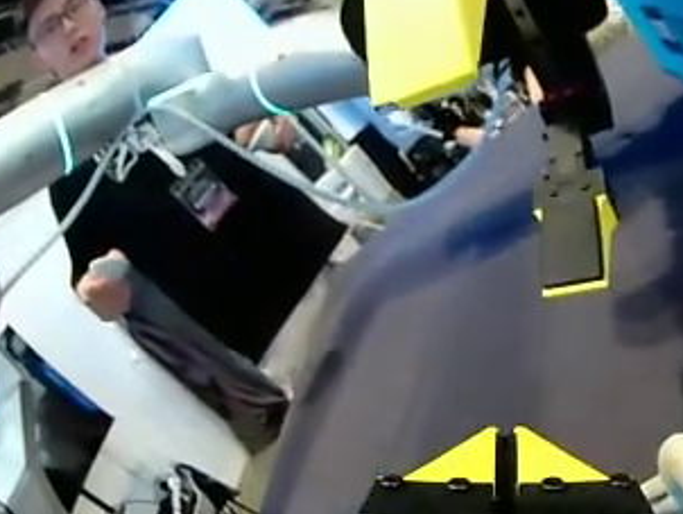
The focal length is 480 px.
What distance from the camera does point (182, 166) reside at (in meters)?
0.942

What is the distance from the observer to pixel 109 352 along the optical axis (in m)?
2.700

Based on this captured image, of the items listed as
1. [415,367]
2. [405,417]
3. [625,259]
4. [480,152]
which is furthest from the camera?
[480,152]

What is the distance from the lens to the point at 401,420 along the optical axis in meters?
0.395

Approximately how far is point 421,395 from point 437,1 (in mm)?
362

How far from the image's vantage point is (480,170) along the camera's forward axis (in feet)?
2.228

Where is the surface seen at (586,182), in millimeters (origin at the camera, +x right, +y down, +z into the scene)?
(85, -27, 150)

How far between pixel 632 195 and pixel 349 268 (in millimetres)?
626

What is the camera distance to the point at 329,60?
1.358 ft

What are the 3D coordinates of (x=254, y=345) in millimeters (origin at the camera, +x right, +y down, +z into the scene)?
(-188, 177, 973)

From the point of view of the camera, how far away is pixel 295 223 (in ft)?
3.240

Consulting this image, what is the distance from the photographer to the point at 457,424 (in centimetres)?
32.5

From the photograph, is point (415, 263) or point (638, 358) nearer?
point (638, 358)

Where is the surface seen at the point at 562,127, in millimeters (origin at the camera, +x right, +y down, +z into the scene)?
(86, -53, 170)

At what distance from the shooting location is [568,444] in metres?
0.227

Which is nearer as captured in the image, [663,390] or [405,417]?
[663,390]

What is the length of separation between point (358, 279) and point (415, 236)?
14.1 centimetres

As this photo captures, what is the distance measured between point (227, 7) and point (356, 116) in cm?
180.2

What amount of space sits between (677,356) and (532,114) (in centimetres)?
55.7

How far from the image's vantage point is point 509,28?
16.8 cm

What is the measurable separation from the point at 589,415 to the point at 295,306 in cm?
77.8

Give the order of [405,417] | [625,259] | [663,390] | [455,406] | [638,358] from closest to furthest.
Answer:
[663,390] < [638,358] < [625,259] < [455,406] < [405,417]

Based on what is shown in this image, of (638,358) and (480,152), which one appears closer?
(638,358)
